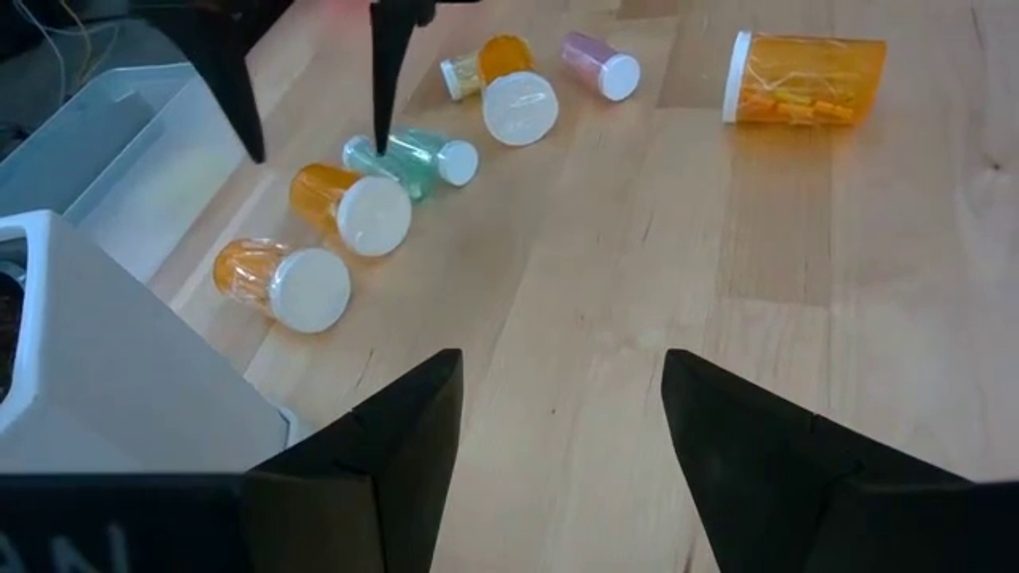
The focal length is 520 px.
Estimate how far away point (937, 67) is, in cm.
28.5
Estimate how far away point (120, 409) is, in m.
0.14
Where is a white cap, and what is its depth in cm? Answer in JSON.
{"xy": [309, 285], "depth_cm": 27.3}
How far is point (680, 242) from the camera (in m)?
0.26
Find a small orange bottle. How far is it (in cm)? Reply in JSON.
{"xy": [804, 80], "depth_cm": 26.0}
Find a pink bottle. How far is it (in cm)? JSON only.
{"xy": [607, 69], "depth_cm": 32.0}
